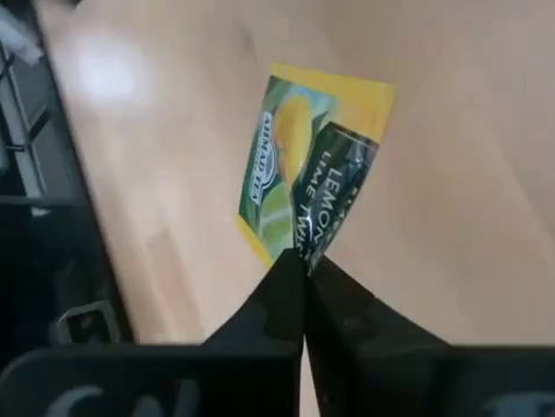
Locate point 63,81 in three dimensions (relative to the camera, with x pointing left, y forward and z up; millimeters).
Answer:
(234, 399, 138)

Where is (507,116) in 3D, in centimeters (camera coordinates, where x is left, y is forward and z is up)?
(-10.8, 17.8, 4.3)

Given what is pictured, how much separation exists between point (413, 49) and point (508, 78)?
0.05 m

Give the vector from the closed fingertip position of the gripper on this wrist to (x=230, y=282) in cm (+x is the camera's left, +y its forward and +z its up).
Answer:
(4.2, 16.7, -3.6)

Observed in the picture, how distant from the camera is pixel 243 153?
10.47 inches

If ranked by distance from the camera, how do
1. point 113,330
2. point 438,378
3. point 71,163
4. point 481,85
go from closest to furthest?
point 438,378
point 481,85
point 113,330
point 71,163

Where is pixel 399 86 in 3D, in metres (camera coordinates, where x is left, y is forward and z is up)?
(-0.066, 0.205, 0.066)

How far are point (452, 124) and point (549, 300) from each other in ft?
0.31

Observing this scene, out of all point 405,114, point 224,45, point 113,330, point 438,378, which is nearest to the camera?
point 438,378

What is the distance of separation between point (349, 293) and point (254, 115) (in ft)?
0.66

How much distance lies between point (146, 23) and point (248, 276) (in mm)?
232

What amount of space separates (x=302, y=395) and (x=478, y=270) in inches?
5.38

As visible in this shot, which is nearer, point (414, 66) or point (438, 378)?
point (438, 378)

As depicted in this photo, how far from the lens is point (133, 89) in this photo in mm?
332

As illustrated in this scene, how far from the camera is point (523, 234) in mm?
177

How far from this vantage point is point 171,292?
31.4cm

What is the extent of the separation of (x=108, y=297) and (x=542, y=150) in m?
0.35

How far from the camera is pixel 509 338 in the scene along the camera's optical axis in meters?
0.18

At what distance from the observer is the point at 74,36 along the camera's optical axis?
382 millimetres

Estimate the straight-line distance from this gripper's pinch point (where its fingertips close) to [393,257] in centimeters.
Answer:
11.7

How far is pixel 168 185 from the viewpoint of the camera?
31.1 cm

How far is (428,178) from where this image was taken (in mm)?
199

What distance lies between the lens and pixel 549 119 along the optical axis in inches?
6.68

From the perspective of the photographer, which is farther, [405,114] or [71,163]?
[71,163]

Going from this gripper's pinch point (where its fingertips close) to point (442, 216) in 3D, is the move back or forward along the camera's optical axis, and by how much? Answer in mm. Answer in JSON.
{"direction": "forward", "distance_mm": 87}

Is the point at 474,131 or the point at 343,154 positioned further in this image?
the point at 474,131

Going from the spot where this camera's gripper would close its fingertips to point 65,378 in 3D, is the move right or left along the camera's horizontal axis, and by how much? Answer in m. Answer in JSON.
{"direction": "left", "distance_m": 0.027}
